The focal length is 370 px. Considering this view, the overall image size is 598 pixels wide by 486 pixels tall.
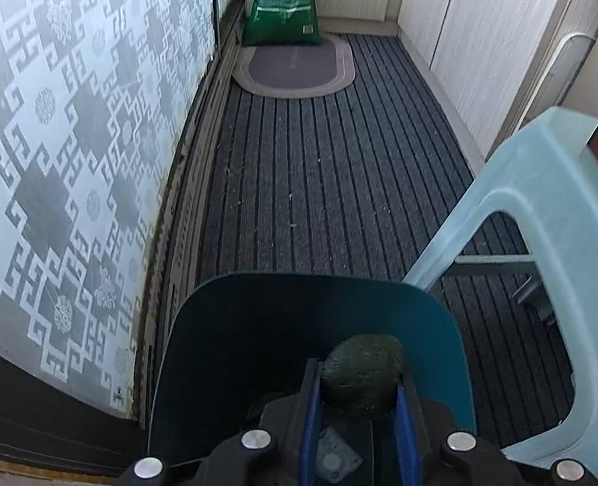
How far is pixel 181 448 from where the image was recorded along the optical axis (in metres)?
0.247

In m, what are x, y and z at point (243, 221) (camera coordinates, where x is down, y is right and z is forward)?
(-0.042, -0.106, 0.687)

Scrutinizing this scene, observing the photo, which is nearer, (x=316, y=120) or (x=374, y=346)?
(x=374, y=346)

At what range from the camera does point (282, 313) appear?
325 mm

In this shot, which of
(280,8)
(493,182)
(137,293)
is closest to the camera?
(493,182)

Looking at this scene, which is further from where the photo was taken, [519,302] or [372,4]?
[372,4]

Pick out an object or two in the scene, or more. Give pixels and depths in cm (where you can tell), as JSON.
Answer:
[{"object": "small packet", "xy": [338, 457], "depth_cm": 41.6}, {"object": "patterned frosted sliding door", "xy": [34, 123]}, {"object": "pale blue plastic stool", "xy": [568, 266], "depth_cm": 16.9}, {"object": "dark teal bin", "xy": [301, 295], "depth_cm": 30.6}, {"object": "dark green avocado", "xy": [363, 361], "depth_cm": 10.5}, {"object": "oval mat", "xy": [295, 70], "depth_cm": 104.8}]

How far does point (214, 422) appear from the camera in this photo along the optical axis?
0.336 metres

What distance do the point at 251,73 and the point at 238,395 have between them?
0.932 m

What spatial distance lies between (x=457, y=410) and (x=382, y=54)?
4.030 feet

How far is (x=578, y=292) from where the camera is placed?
15.9 cm

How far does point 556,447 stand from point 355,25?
4.812 feet

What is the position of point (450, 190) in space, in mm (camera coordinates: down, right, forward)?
(-121, 330, 751)

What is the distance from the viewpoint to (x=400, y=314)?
30.2 cm

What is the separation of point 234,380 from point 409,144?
2.263ft

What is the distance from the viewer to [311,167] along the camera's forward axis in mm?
777

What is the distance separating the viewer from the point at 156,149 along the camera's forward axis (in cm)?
49.9

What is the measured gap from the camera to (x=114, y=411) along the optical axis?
0.998 ft
